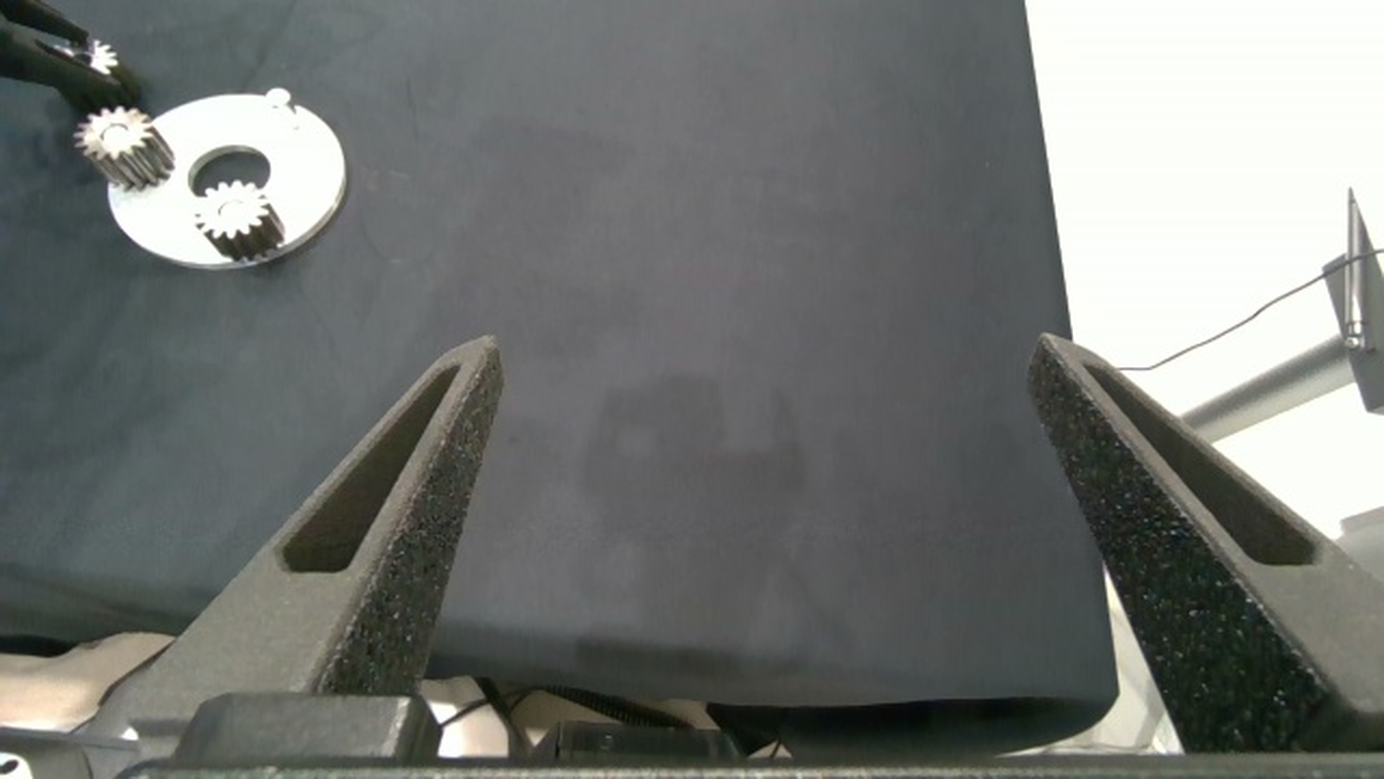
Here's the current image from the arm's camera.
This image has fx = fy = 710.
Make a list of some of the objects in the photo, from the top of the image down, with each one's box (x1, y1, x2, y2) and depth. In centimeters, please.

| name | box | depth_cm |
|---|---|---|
| small metal gear | [76, 108, 173, 190] | 40.7 |
| small metal gear | [197, 182, 283, 262] | 40.9 |

